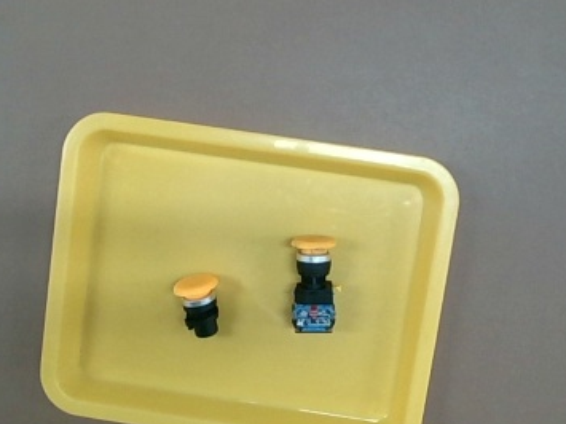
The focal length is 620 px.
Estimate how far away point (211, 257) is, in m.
0.547
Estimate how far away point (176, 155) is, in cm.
54.0
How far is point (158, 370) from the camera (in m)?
0.558
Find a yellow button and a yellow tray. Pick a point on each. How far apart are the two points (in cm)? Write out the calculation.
Yellow button: pixel (193, 287), depth: about 52.0 cm
Yellow tray: pixel (165, 201), depth: about 54.4 cm
Gap in the image plane: about 7.9 cm
Depth gap = 54.4 - 52.0 = 2.4 cm
Distance = sqrt(gap in the image plane^2 + depth gap^2) = sqrt(7.9^2 + 2.4^2) = 8.3 cm
